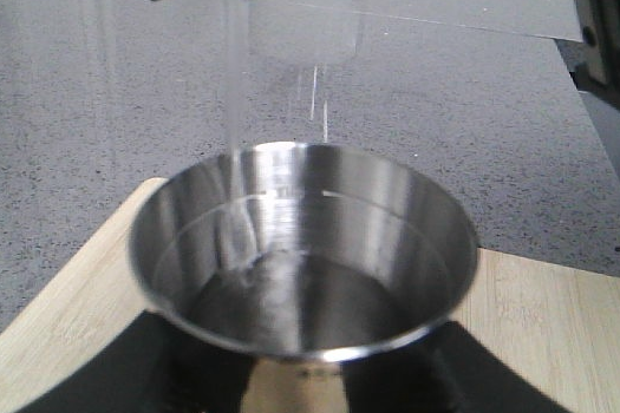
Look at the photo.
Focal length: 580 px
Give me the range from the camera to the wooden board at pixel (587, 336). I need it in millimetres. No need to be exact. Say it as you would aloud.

Two hundred sixty-two millimetres.

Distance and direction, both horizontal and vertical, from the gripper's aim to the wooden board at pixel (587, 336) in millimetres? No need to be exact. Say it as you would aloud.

Right: one hundred thirty-two millimetres, then down: one hundred five millimetres.

